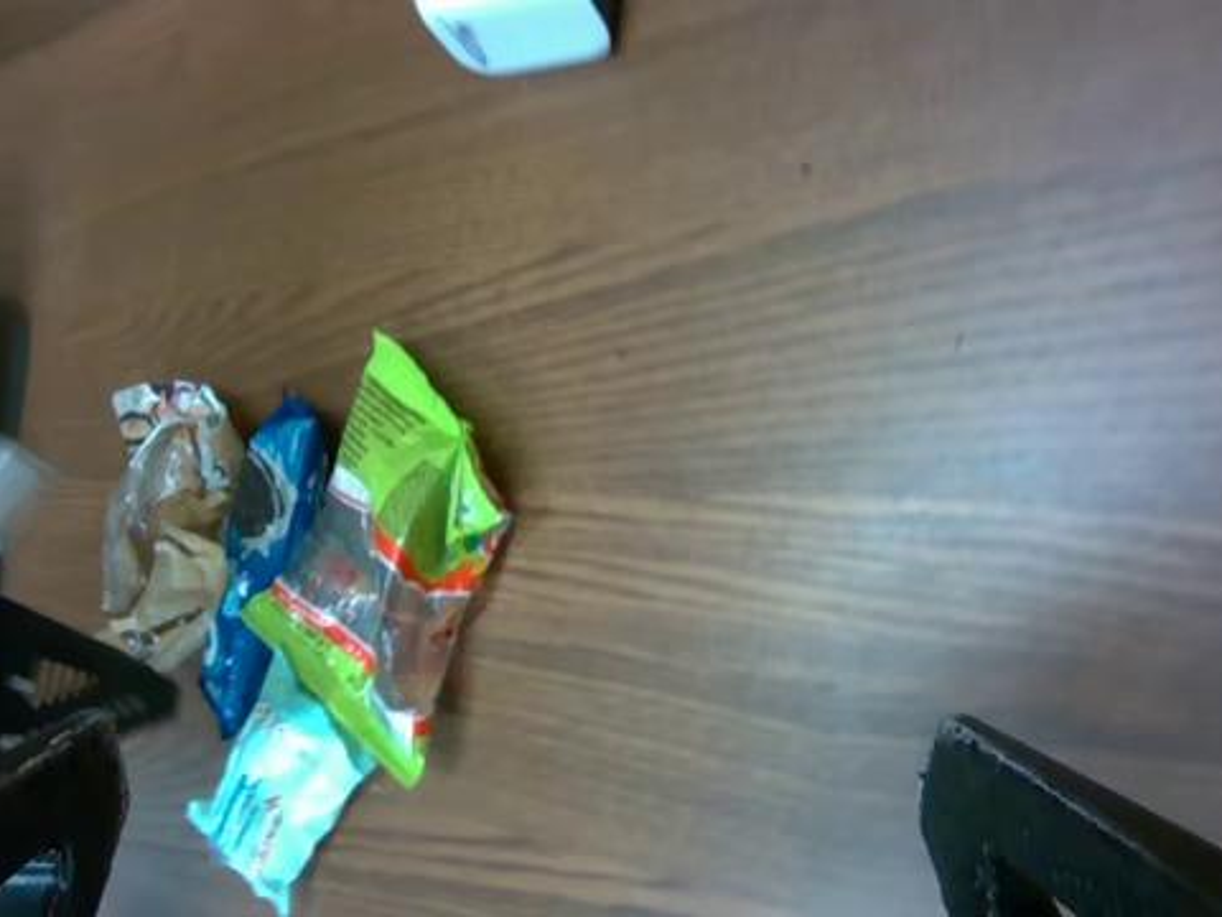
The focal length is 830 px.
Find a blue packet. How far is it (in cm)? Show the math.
Position in the image: (281, 482)
Opposite edges: (211, 710), (304, 402)
Size in the image = sqrt((304 - 211)^2 + (710 - 402)^2) = 322 px
Real size ≈ 18.1 cm
Distance = focal length * real size / size in the image = 830 * 18.1 / 322 = 46.7 cm
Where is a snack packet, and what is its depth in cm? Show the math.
Position in the image: (299, 767)
Opposite edges: (231, 867), (324, 712)
Size in the image = sqrt((324 - 231)^2 + (867 - 712)^2) = 181 px
Real size ≈ 9.7 cm
Distance = focal length * real size / size in the image = 830 * 9.7 / 181 = 44.5 cm
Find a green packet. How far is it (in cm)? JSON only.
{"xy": [360, 612], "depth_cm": 41.8}
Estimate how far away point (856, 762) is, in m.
0.316
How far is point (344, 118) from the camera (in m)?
0.496
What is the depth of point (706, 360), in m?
0.361
